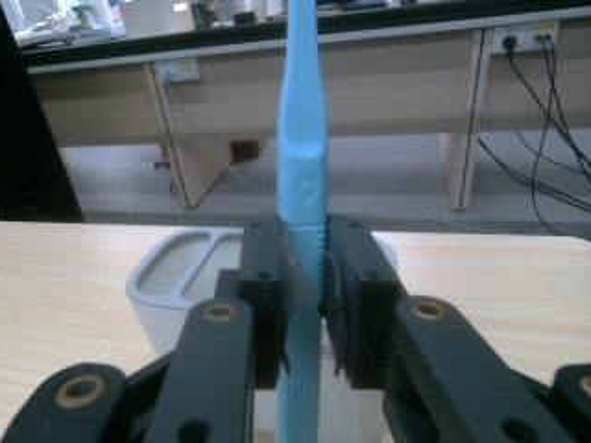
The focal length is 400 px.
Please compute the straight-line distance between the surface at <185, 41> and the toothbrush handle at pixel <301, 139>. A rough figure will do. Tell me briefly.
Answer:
1.1 m or so.
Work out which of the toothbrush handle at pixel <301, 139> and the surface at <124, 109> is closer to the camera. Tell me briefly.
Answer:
The toothbrush handle at pixel <301, 139> is closest.
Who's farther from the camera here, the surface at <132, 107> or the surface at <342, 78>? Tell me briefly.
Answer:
Probably the surface at <132, 107>.
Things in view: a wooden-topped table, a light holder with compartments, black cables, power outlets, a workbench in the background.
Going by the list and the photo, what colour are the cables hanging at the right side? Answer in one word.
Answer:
Black
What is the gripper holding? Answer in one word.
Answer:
Toothbrush
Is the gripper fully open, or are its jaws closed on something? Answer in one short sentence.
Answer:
The gripper's jaws are closed on an object.
